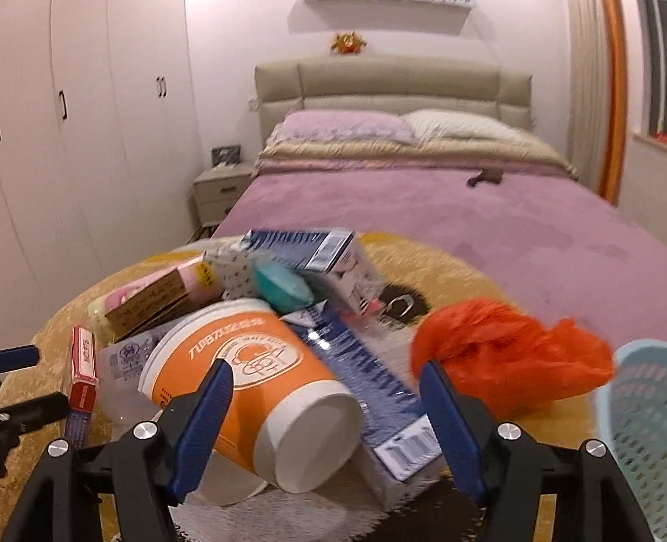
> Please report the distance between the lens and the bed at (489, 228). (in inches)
34.8
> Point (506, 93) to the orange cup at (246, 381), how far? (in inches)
95.7
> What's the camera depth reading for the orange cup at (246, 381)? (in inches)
5.1
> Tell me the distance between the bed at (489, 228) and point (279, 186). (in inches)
32.8
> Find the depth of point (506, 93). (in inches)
70.3
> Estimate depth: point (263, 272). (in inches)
8.9
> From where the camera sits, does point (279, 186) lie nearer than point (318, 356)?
no
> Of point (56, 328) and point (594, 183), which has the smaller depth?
point (56, 328)
